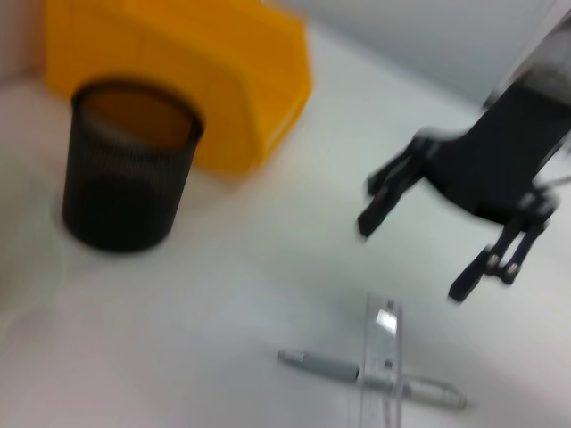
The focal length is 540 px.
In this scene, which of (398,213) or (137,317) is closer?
(137,317)

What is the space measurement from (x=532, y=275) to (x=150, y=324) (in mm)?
365

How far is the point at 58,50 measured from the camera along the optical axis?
46.4 centimetres

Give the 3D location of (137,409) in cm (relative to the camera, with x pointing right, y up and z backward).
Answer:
(-8.1, -11.1, -31.3)

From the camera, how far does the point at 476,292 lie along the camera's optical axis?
47.9cm

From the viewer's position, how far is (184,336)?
0.354 m

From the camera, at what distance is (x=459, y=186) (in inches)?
12.99

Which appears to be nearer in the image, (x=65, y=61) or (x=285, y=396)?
(x=285, y=396)

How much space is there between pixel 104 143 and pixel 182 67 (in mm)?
126

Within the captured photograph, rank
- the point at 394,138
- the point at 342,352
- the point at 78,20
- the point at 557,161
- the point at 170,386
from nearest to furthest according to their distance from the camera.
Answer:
1. the point at 170,386
2. the point at 342,352
3. the point at 78,20
4. the point at 394,138
5. the point at 557,161

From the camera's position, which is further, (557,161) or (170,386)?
(557,161)

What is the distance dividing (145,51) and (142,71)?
0.017 metres

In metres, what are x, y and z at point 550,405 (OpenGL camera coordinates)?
(0.207, -0.144, -0.418)

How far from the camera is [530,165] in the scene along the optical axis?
1.057 ft

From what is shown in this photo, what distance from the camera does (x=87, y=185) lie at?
0.355m

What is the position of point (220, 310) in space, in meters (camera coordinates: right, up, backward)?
(-0.041, -0.065, -0.376)

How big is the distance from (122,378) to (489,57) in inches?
30.03

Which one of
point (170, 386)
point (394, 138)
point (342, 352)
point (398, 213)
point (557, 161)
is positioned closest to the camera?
point (170, 386)

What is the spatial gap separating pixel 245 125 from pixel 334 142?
157 millimetres

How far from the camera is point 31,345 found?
0.318 metres

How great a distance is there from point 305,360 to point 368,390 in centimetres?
4.7

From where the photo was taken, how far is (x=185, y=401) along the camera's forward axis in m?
0.325

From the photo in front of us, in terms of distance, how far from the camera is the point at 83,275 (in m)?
0.361
